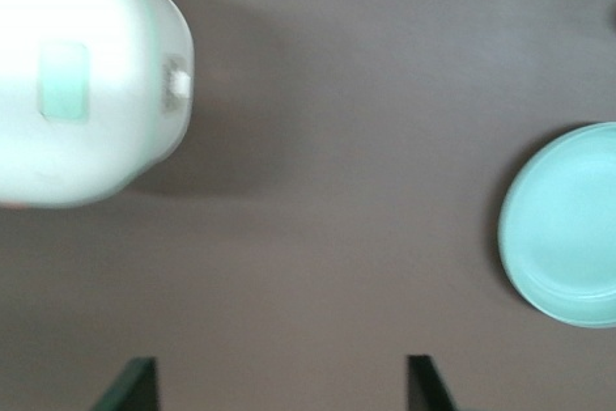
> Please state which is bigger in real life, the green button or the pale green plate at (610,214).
pale green plate
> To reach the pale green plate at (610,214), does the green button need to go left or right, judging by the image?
right
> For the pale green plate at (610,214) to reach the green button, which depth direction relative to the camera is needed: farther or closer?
closer
